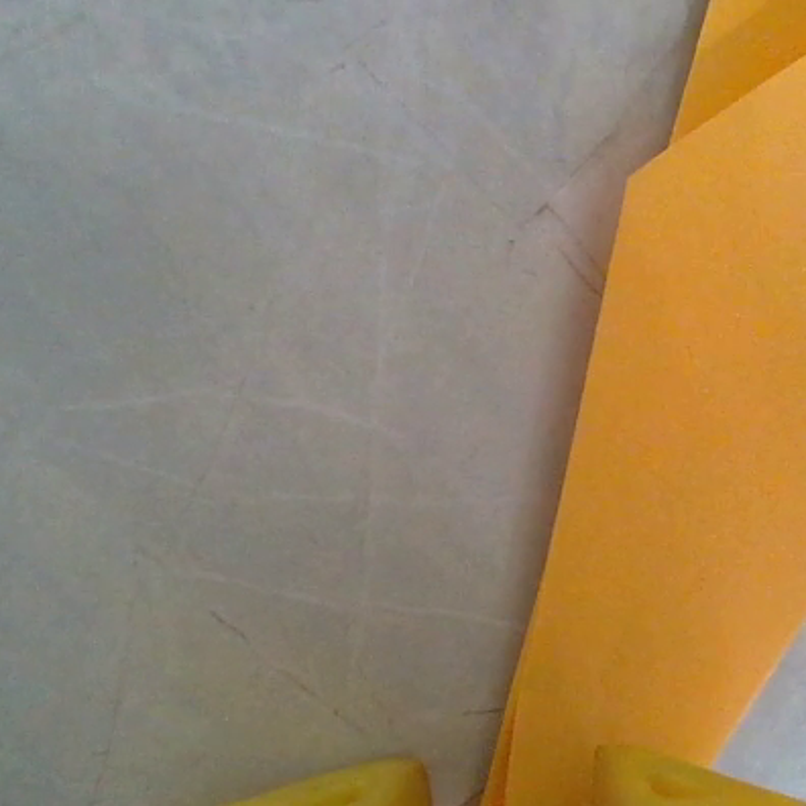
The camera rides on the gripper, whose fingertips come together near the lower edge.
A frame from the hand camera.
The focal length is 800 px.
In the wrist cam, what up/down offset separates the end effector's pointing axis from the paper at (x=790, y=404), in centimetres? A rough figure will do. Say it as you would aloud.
Four centimetres up
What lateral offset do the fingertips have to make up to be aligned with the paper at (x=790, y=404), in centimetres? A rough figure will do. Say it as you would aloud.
Four centimetres to the right
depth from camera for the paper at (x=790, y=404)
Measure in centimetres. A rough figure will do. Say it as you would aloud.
Ten centimetres
